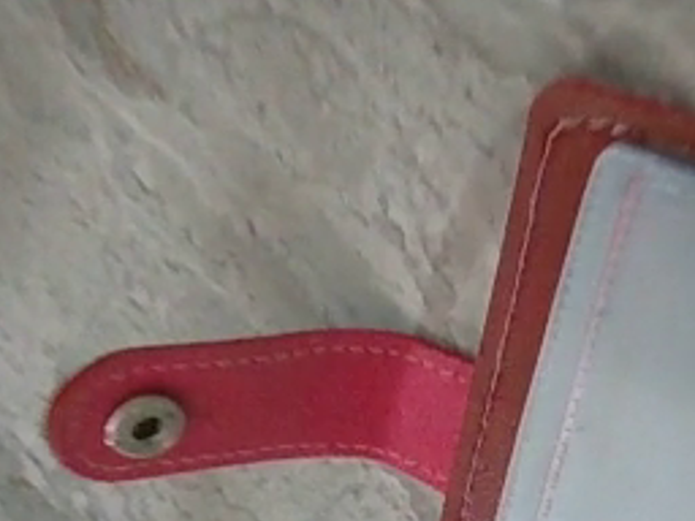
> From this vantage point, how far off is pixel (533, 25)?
5.1 in.
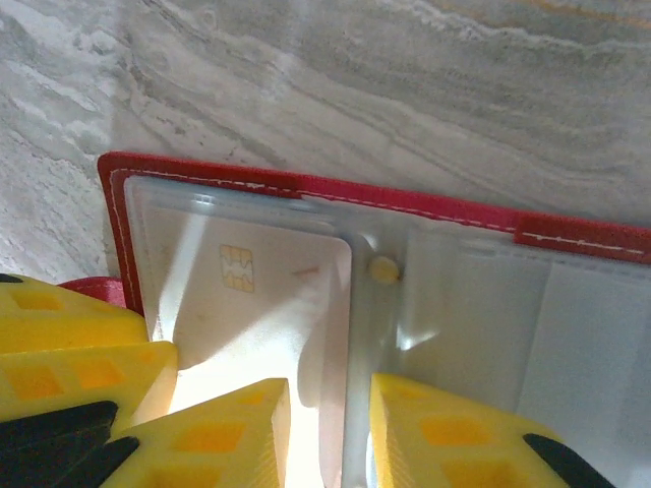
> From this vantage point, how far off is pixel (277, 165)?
3.4 in.
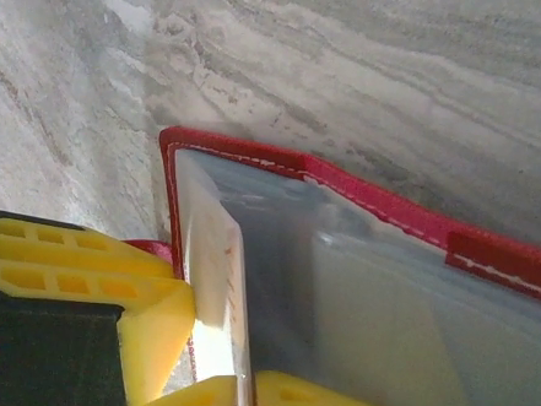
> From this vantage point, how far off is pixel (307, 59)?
3.9 in.
